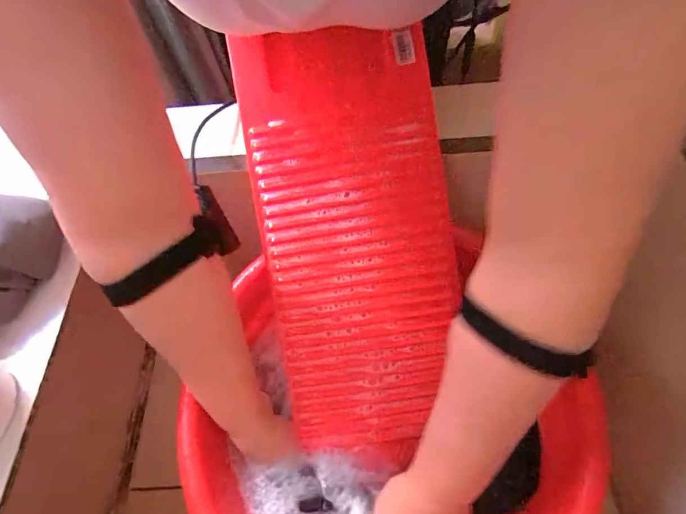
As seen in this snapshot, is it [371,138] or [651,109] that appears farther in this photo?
[371,138]

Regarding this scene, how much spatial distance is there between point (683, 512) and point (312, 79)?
1.771 feet

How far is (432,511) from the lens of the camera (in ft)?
1.06

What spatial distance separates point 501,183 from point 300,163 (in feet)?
0.67

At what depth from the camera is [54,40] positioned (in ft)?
0.73

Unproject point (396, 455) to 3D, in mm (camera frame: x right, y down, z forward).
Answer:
(56, 207, 413)

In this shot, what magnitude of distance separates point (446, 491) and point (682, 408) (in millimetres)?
252

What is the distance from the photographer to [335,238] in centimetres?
39.9

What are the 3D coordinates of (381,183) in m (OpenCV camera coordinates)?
(0.038, -0.073, 0.391)

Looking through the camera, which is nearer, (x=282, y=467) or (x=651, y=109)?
(x=651, y=109)

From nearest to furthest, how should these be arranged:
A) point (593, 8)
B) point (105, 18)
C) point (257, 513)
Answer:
point (593, 8) → point (105, 18) → point (257, 513)

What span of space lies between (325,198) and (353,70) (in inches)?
5.08

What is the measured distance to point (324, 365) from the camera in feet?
1.34

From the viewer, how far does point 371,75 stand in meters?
0.39

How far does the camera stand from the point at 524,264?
0.24 m

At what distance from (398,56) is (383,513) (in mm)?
424

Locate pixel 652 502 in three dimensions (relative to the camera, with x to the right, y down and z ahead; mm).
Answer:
(310, 247, 398)

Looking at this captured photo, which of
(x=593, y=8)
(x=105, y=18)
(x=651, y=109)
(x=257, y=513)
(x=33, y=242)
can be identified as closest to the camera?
(x=651, y=109)

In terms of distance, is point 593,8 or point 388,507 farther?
point 388,507

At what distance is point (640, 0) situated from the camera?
0.19 m

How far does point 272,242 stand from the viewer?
1.325ft

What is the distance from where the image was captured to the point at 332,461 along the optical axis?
41.0 centimetres

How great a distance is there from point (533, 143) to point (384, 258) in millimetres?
183
